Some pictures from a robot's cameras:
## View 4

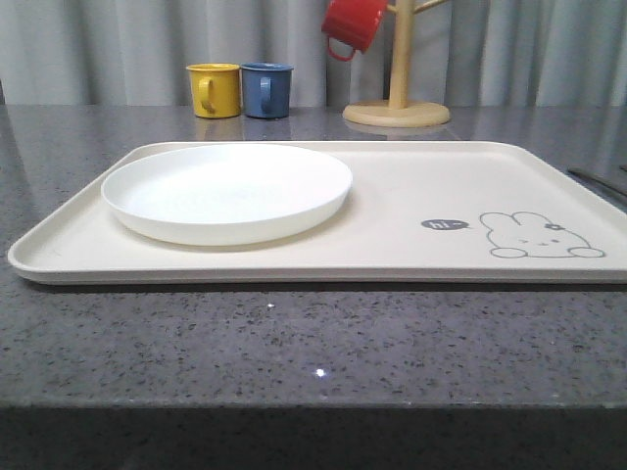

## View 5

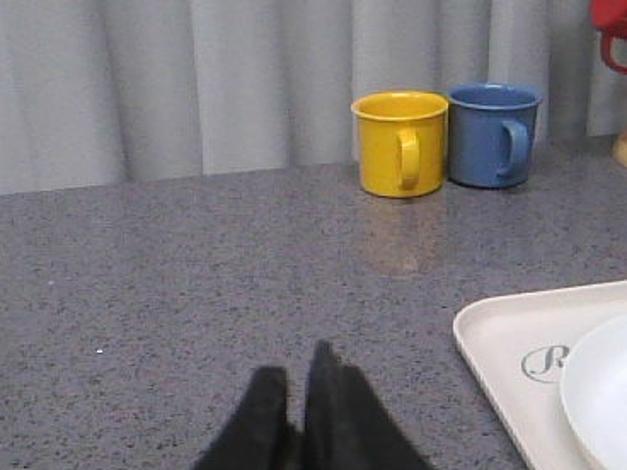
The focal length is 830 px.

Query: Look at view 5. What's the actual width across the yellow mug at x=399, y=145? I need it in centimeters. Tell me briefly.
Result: The width of the yellow mug at x=399, y=145 is 6.6 cm.
